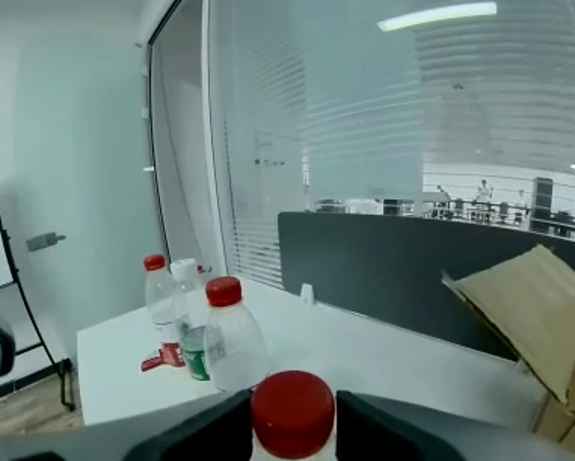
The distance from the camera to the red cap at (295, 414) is 70 millimetres.
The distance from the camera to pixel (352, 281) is 518 millimetres.
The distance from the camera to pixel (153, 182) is 1554 millimetres.
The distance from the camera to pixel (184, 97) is 1948 millimetres.
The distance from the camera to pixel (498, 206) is 347 millimetres.
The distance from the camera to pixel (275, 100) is 697 millimetres.
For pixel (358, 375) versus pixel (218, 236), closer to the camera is pixel (358, 375).
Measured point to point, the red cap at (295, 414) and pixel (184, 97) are 2485 millimetres apart.
